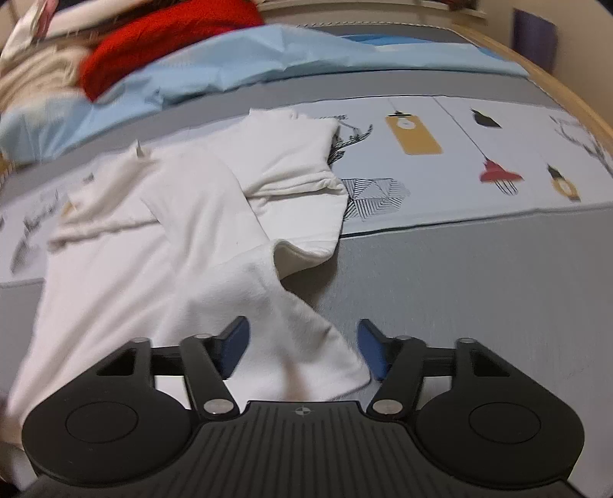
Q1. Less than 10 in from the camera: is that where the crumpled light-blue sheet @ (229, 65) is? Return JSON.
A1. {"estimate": false}

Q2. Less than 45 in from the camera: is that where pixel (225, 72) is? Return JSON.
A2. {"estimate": true}

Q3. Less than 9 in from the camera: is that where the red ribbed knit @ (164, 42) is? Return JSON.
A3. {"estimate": false}

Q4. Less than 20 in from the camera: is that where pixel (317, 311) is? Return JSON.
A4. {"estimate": true}

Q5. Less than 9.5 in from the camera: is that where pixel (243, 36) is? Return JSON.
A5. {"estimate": false}

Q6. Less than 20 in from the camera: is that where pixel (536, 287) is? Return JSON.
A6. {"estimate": true}

